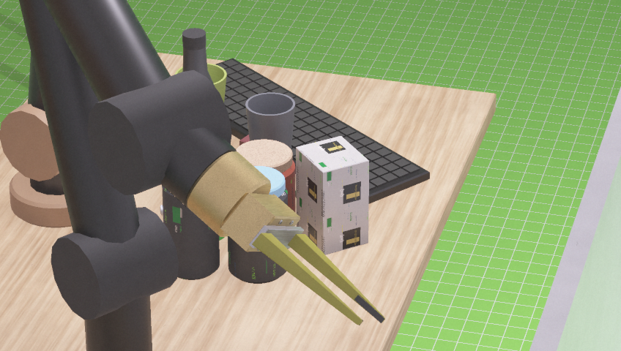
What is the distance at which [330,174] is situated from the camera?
2.86 meters

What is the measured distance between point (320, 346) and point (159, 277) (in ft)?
0.94

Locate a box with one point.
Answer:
(332,194)

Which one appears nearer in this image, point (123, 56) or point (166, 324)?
point (123, 56)

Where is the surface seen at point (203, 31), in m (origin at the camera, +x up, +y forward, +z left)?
(0.184, 2.945, 0.136)

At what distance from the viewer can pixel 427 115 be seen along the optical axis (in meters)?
3.23

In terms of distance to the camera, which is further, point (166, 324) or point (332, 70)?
point (332, 70)

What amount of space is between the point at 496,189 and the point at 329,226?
1.45m

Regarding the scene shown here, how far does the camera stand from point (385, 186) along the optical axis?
3035mm

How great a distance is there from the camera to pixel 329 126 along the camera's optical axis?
10.428 ft

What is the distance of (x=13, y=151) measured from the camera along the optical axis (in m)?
2.95

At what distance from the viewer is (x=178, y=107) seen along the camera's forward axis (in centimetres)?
221.6

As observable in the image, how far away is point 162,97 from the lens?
2.22 m

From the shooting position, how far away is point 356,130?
3.17 m

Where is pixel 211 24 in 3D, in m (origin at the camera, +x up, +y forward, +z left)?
(0.321, 4.920, 0.211)

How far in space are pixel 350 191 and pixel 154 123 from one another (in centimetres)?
71.7

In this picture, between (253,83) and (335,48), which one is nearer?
(253,83)

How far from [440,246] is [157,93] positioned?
76.73 inches
